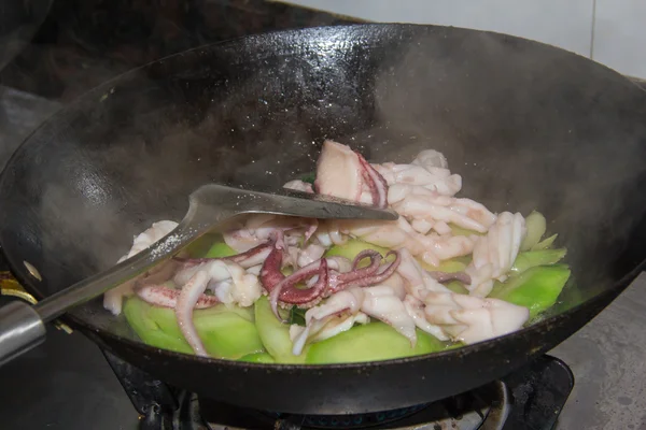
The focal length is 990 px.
- What is the distance between the camera and the white seafood piece at [352, 314] (millimeters)?
- 494 mm
- What length does the food in wok at [349, 272] have (millimeters)?
- 246 mm
- Tell me how far into the scene the green vegetable slice at [370, 345] sits, measured from the camera. Measure in millimeters.
- 485 mm
